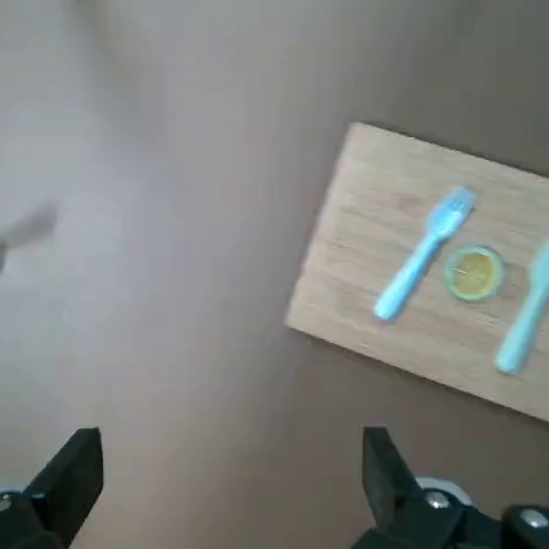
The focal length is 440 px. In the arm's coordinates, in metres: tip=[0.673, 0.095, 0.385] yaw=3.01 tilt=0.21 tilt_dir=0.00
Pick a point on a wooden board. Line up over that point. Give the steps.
Wooden board: at (396, 217)
Spot straight below the gripper: (320, 279)
Gap right in the picture ≈ 0.082 m
Gap up in the picture ≈ 0.070 m
Picture right, in the arm's axes = (cos(yaw), sin(yaw)) = (cos(3.01), sin(3.01)) = (-0.991, 0.131)
Picture up, in the arm's axes = (-sin(yaw), cos(yaw)) = (-0.131, -0.991)
Move = gap right × picture right + gap up × picture up = 0.082 × (-0.991, 0.131) + 0.070 × (-0.131, -0.991) = (-0.090, -0.059) m
New position = tip + move = (0.673, 0.095) + (-0.090, -0.059) = (0.583, 0.036) m
Distance to move = √((-0.090)² + (-0.059)²) = 0.108 m
Lined up before moving (within 0.02 m)? 0.108 ≥ 0.02, so no
